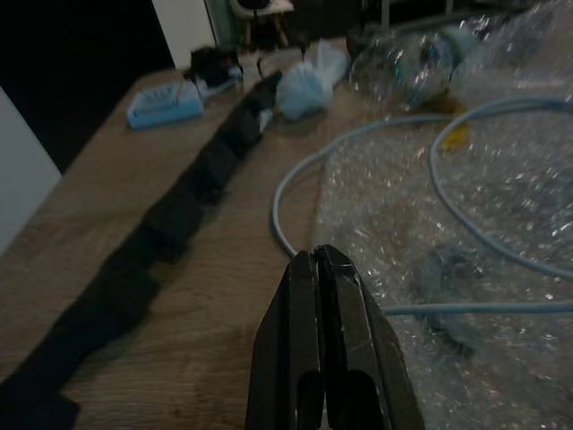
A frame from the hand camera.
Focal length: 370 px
If you stretched a string from point (274, 348) straight to point (218, 232), how long would it be?
=> 16.9 centimetres
From the camera's viewpoint, is point (34, 332) closer in than point (512, 358)?
=> no
With point (274, 348) as zero, what's the depth of point (232, 176)?
=> 21.1 centimetres
What's the camera depth reading for point (386, 405)?
=> 6.0 centimetres
Which is the more faraway one, point (218, 232) or point (357, 325)?
=> point (218, 232)
Could you work out the distance between point (232, 176) and point (34, 332)?
=> 15.8 centimetres
Next, the distance between point (386, 405) and point (512, 358).
=> 11.1 centimetres
